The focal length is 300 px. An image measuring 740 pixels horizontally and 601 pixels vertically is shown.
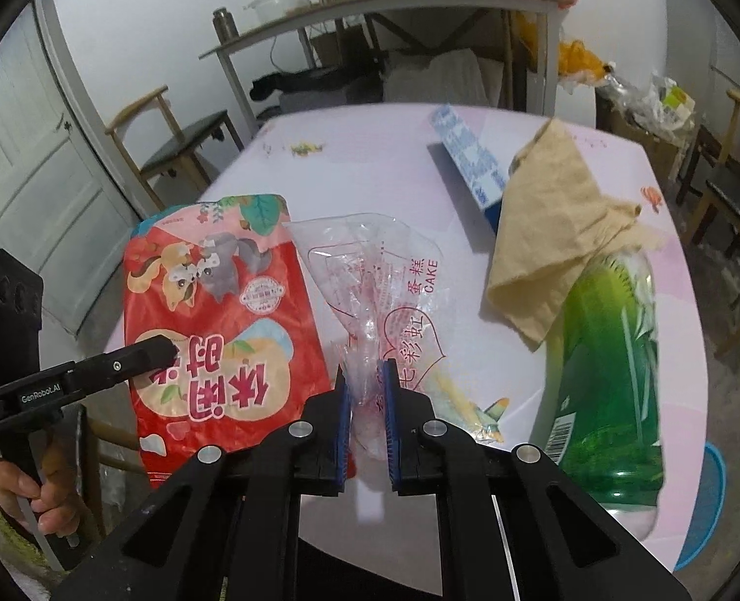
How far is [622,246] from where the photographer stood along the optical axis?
123 mm

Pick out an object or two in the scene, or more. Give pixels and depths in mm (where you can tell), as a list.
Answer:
- blue box (470, 162): 235 mm
- clear cake wrapper (377, 289)
- beige cloth (553, 225): 150 mm
- green bottle (607, 362): 102 mm

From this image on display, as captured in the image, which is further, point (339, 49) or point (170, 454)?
point (339, 49)

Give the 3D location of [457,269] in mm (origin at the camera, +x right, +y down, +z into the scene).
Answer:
(69, -24, 228)

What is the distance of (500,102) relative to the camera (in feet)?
3.365

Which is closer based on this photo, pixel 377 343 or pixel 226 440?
pixel 377 343

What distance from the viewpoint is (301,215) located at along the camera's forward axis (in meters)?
0.309

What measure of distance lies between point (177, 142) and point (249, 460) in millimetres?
1415

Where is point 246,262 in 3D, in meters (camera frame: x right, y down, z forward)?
(-0.081, -0.025, 0.185)

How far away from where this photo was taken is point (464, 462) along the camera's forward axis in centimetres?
6.3

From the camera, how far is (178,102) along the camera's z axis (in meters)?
1.046

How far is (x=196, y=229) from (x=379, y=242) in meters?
0.139

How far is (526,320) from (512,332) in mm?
16

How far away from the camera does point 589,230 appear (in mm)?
133

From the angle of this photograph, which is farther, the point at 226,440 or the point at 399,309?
the point at 226,440

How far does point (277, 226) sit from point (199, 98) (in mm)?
1580

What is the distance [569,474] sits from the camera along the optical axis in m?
0.082

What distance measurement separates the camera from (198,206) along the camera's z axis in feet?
0.614
